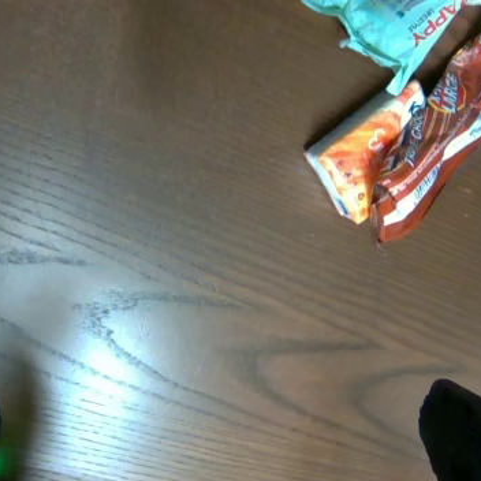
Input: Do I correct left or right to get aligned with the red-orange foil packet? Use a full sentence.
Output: The red-orange foil packet is positioned to the gripper's right.
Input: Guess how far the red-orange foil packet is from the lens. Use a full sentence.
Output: Along the camera's viewing axis, the red-orange foil packet is 252 millimeters out.
